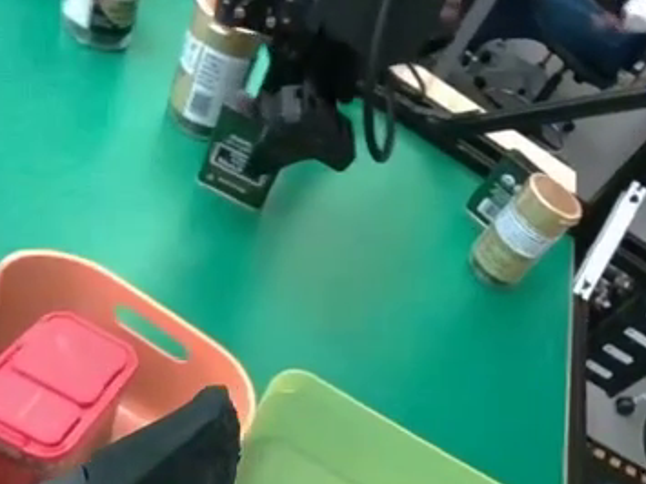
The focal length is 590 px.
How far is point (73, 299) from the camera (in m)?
0.308
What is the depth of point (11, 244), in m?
0.377
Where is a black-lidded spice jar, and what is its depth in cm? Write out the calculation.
Location: (104, 28)
Opposite edges: (64, 15), (135, 15)
Apparent size = 135 - 64 = 71 px
Physical size: about 5.9 cm
Depth = focal length * physical size / apparent size = 590 * 5.9 / 71 = 49.0 cm
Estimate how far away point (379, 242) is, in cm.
56.3
